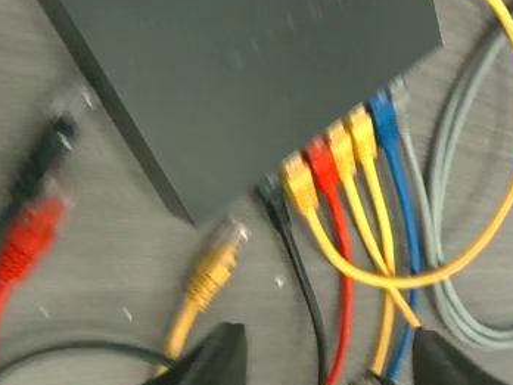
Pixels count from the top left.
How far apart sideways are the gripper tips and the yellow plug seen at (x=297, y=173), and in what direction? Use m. left 0.016 m
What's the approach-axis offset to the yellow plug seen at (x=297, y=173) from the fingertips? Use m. about 0.123 m
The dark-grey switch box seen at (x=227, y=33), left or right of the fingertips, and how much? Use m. left 0.038 m
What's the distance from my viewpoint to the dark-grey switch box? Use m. about 0.215 m
